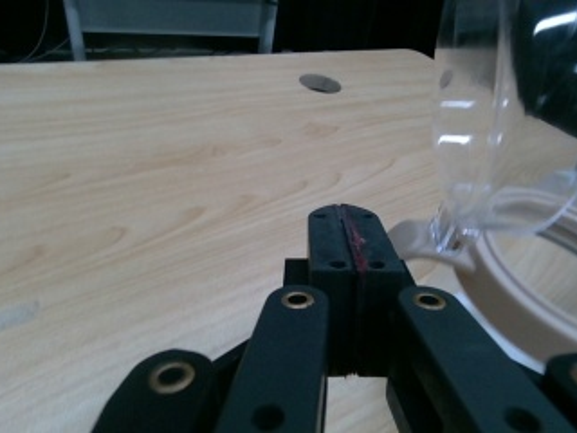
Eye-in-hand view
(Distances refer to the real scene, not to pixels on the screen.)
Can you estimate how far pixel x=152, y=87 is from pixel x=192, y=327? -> ~0.257 meters
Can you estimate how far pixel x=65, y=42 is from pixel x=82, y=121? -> ~1.441 meters
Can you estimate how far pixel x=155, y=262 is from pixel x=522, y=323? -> ~0.179 meters
